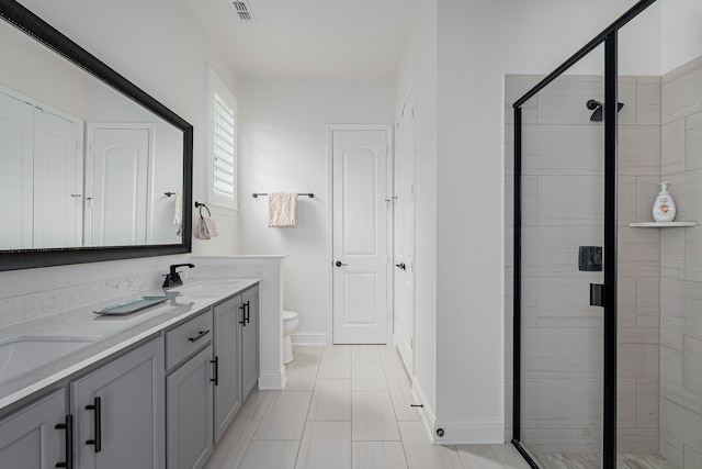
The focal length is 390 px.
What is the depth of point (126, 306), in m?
1.69
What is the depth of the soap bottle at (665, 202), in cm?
136.2
